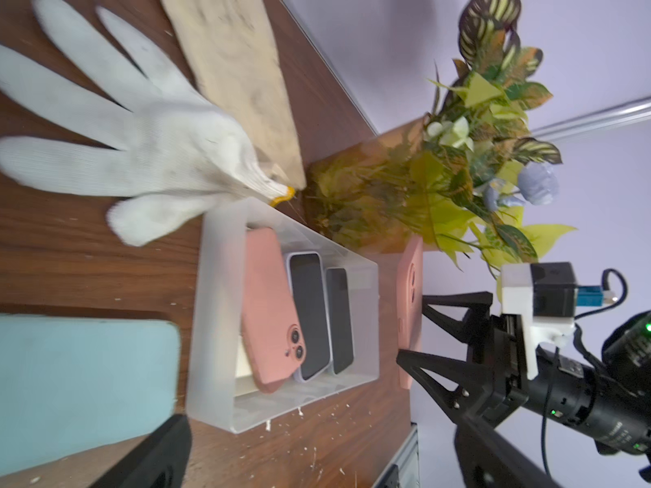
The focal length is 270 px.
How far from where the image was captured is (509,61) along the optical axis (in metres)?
0.331

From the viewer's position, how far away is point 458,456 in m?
0.087

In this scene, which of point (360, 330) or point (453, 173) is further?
point (360, 330)

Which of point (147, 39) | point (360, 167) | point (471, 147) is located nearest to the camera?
point (147, 39)

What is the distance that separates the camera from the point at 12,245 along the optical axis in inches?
5.92

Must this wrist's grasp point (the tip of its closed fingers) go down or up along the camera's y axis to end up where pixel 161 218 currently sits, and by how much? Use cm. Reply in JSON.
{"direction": "up", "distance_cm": 7.3}

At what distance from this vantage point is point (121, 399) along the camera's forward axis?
176 mm

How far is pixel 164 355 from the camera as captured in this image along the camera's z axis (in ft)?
0.665

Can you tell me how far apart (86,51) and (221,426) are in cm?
26.4

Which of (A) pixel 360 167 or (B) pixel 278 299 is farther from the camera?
(A) pixel 360 167

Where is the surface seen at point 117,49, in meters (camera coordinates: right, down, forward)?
(-0.157, -0.137, 0.211)

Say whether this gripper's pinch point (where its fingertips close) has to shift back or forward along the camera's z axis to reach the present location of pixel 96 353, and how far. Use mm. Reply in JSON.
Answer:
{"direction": "forward", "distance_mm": 76}

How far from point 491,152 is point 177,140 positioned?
1.082 feet

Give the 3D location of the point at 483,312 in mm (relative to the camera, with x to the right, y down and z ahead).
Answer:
(169, 70, 295)

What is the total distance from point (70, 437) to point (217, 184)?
19.7 cm

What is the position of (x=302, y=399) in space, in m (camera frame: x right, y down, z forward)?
(-0.025, 0.159, 0.290)

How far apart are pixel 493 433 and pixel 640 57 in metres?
0.784

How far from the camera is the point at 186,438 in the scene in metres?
0.083

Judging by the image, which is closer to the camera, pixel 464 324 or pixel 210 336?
pixel 210 336

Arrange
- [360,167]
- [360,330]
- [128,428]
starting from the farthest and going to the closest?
1. [360,330]
2. [360,167]
3. [128,428]

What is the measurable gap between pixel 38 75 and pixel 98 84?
33mm

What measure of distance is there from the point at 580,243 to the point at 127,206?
881mm

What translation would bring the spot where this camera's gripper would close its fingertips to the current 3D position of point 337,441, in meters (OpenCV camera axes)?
(0.021, 0.225, 0.309)

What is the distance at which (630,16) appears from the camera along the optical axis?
46.5 centimetres

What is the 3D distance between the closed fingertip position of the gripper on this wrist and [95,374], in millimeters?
164

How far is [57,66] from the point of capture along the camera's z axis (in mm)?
179

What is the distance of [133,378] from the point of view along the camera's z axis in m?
0.184
